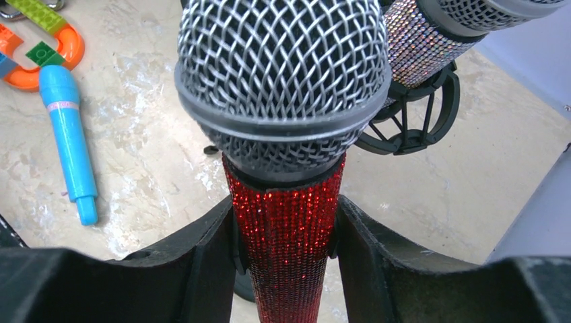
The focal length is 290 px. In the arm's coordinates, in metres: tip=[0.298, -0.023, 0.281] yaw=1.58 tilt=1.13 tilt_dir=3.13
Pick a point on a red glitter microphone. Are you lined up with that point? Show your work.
Red glitter microphone: at (282, 73)
Spot straight below the gripper: (287, 217)
Offset right in the picture ~ -0.005 m
Offset up in the picture ~ 0.015 m
Picture right, in the arm's axes = (cos(yaw), sin(yaw)) = (cos(1.58), sin(1.58)) = (-0.009, 1.000)
Picture up, in the arm's axes = (-sin(yaw), cos(yaw)) = (-1.000, -0.009)
Move = offset right * picture right + offset up * picture up = -0.005 * (-0.009, 1.000) + 0.015 * (-1.000, -0.009) = (-0.015, -0.005) m
New position = tip + move = (0.298, -0.023) + (-0.015, -0.005) = (0.283, -0.028) m
Distance to move = sqrt((-0.015)**2 + (-0.005)**2) = 0.016 m
Lined up (within 0.02 m)? 0.016 < 0.02, so yes
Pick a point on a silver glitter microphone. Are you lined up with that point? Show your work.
Silver glitter microphone: at (435, 27)
Spot straight below the gripper: (287, 217)
Offset right in the picture ~ 0.059 m
Offset up in the picture ~ 0.070 m
Picture right, in the arm's axes = (cos(yaw), sin(yaw)) = (cos(1.58), sin(1.58)) = (-0.009, 1.000)
Picture up, in the arm's axes = (-sin(yaw), cos(yaw)) = (-1.000, -0.009)
Move = offset right * picture right + offset up * picture up = 0.059 * (-0.009, 1.000) + 0.070 * (-1.000, -0.009) = (-0.071, 0.058) m
New position = tip + move = (0.298, -0.023) + (-0.071, 0.058) = (0.227, 0.035) m
Distance to move = sqrt((-0.071)**2 + 0.058**2) = 0.092 m
Lined up (within 0.02 m)? 0.092 >= 0.02, so no
